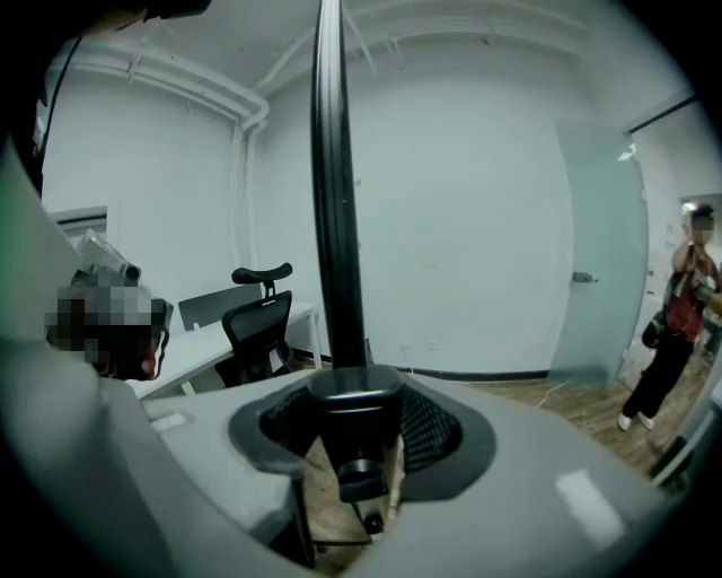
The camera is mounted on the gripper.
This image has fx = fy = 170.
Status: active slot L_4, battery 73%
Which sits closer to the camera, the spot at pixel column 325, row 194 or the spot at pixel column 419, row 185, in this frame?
the spot at pixel column 325, row 194
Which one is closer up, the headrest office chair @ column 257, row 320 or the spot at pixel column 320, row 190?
the spot at pixel column 320, row 190
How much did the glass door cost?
Can't tell from the photo.
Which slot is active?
The active slot is L_4.
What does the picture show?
A fisheye view of a white-walled office with a black pole in front, a black office chair by a white desk, a frosted glass door and two people with blurred faces.
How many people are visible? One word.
Two
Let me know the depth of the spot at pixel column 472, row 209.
106.5 centimeters
